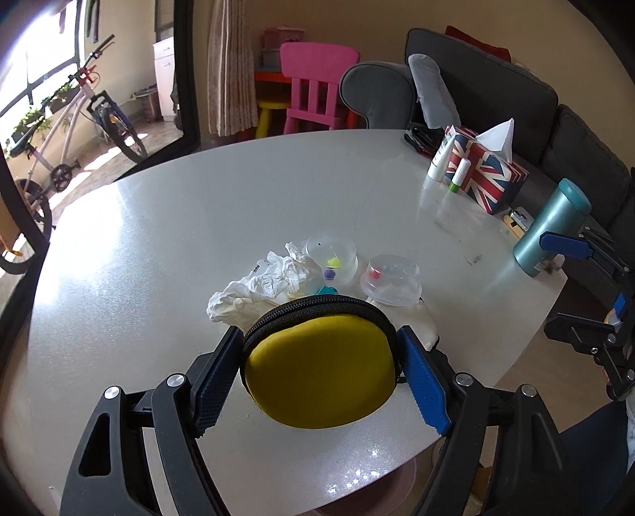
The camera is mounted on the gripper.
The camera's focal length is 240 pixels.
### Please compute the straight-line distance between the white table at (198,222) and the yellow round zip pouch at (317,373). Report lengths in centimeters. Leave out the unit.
25.6

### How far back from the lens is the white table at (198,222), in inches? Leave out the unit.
10.8

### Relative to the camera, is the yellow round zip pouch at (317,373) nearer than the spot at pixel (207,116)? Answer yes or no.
yes

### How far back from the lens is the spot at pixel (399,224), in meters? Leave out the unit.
0.306

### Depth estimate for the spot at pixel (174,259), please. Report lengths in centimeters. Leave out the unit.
23.7

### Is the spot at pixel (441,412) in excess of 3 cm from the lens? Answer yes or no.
yes

